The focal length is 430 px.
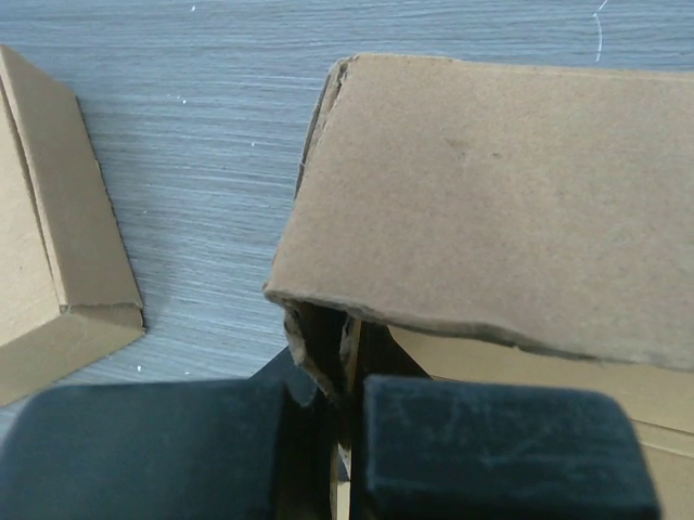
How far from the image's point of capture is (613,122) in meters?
0.08

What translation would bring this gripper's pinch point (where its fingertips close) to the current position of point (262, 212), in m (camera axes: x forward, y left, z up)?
(0.124, 0.052, 0.048)

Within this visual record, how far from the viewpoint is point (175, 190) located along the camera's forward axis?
291mm

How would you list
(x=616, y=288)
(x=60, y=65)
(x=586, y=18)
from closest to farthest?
(x=616, y=288)
(x=586, y=18)
(x=60, y=65)

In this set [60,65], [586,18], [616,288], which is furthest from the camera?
[60,65]

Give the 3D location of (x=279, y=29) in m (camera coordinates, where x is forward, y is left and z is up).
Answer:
(0.288, 0.047, 0.159)

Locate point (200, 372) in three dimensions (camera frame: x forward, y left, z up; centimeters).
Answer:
(27.0, 9.4, -7.0)

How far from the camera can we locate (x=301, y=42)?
0.28 m

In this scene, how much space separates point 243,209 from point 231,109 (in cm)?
7.2

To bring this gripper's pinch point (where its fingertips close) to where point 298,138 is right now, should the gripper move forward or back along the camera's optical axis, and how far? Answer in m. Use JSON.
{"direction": "forward", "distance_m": 0.125}

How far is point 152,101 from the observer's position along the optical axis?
1.003ft

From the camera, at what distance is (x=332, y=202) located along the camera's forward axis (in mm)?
76

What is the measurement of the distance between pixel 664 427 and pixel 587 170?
18.9 cm

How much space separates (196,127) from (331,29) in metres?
0.11

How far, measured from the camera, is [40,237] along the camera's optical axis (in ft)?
0.78

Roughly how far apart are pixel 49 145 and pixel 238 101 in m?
0.12

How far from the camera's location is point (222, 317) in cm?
27.1

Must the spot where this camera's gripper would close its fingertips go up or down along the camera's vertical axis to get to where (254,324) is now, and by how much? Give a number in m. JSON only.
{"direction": "down", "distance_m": 0.022}

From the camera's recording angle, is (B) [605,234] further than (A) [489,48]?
No

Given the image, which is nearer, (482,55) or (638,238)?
(638,238)

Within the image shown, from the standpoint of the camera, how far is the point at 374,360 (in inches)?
3.71

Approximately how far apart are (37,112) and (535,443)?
1.103ft

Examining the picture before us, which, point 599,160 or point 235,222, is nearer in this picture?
point 599,160

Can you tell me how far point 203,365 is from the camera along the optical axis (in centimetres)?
27.0

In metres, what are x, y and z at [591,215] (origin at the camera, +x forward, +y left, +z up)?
(0.072, -0.042, 0.008)

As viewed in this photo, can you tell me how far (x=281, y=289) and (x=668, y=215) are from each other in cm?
6.7

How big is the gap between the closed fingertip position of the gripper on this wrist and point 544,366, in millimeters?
127
